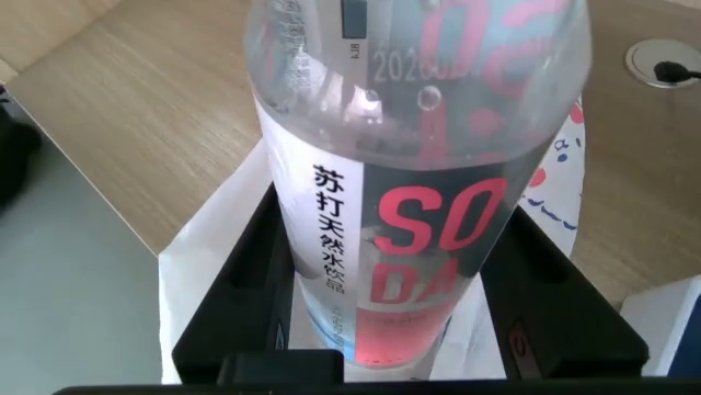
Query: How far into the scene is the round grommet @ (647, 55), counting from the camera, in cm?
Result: 32.0cm, roughly.
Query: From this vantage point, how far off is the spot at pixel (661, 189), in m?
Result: 0.252m.
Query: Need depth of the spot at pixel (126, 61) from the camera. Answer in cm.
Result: Maybe 41.3cm.
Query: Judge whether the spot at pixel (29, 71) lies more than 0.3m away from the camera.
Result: Yes.
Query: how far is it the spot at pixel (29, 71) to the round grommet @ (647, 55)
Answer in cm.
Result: Roughly 66.7cm in a straight line.
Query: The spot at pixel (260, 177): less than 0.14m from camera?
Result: No.
